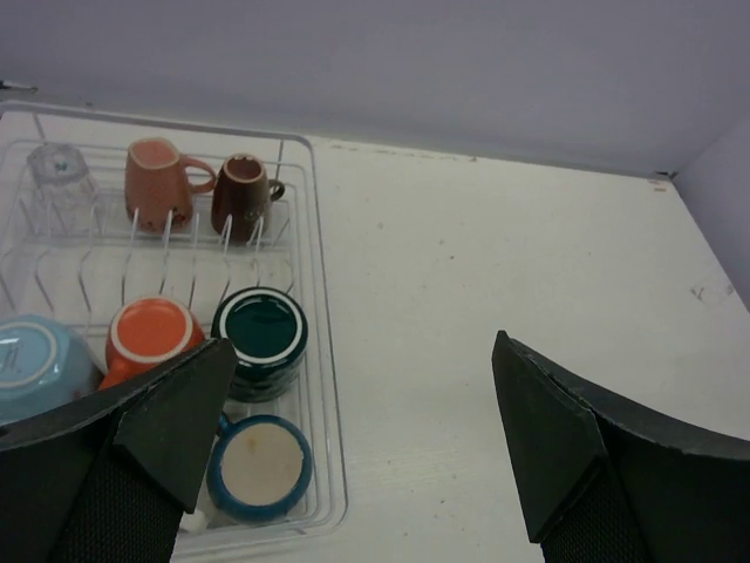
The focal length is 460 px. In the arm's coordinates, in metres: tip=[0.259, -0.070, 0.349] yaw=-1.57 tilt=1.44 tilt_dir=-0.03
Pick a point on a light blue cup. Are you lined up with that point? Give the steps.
Light blue cup: at (48, 368)
Where the gripper would land if lowered vertically: (280, 495)
Gap right in the picture ≈ -0.166 m
Gap up in the picture ≈ 0.061 m
Picture right, in the arm's axes = (cos(yaw), sin(yaw)) = (cos(-1.57), sin(-1.57)) = (0.001, -1.000)
Picture up, in the arm's axes = (-sin(yaw), cos(yaw)) = (1.000, 0.001)
Move = gap right · picture right + gap up · picture up = -0.166 · (0.001, -1.000) + 0.061 · (1.000, 0.001) = (0.061, 0.166) m
Target = tip + move = (0.259, -0.070) + (0.061, 0.166) = (0.320, 0.096) m
Distance to move = √(0.061² + 0.166²) = 0.177 m
Lined up (within 0.02 m)? 0.177 ≥ 0.02, so no
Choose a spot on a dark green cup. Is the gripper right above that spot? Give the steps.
Dark green cup: at (261, 319)
Where the gripper would land if lowered vertically: (280, 495)
Gap right in the picture ≈ -0.034 m
Gap up in the picture ≈ 0.135 m
Picture right, in the arm's axes = (cos(yaw), sin(yaw)) = (cos(-1.57), sin(-1.57)) = (0.001, -1.000)
Picture up, in the arm's axes = (-sin(yaw), cos(yaw)) = (1.000, 0.001)
Move = gap right · picture right + gap up · picture up = -0.034 · (0.001, -1.000) + 0.135 · (1.000, 0.001) = (0.135, 0.034) m
Target = tip + move = (0.259, -0.070) + (0.135, 0.034) = (0.394, -0.036) m
Distance to move = √(0.135² + 0.034²) = 0.139 m
Lined up (within 0.02 m)? 0.139 ≥ 0.02, so no
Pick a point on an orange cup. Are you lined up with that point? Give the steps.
Orange cup: at (152, 329)
Where the gripper would land if lowered vertically: (280, 495)
Gap right in the picture ≈ -0.113 m
Gap up in the picture ≈ 0.104 m
Picture right, in the arm's axes = (cos(yaw), sin(yaw)) = (cos(-1.57), sin(-1.57)) = (0.001, -1.000)
Picture up, in the arm's axes = (-sin(yaw), cos(yaw)) = (1.000, 0.001)
Move = gap right · picture right + gap up · picture up = -0.113 · (0.001, -1.000) + 0.104 · (1.000, 0.001) = (0.104, 0.113) m
Target = tip + move = (0.259, -0.070) + (0.104, 0.113) = (0.363, 0.043) m
Distance to move = √(0.104² + 0.113²) = 0.154 m
Lined up (within 0.02 m)? 0.154 ≥ 0.02, so no
